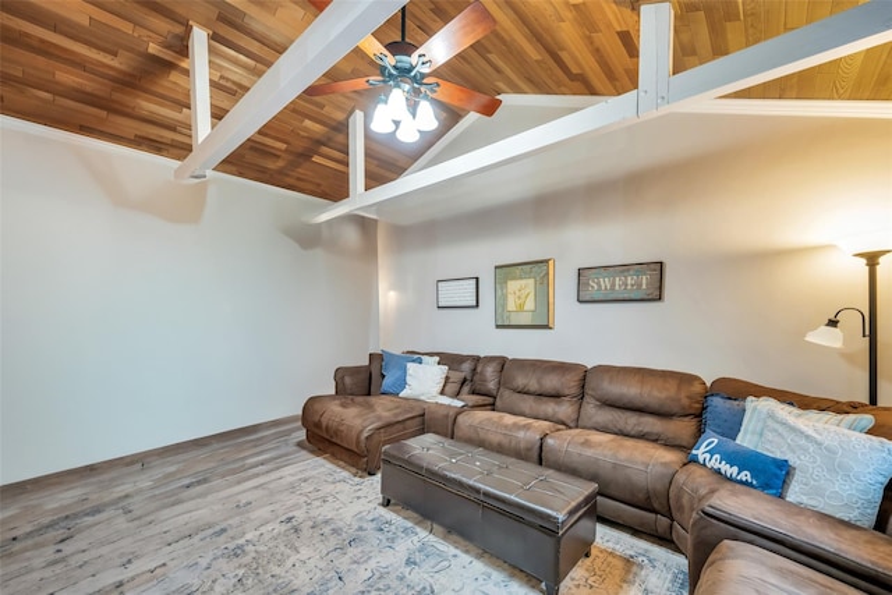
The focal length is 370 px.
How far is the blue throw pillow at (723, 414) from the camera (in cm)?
224.2
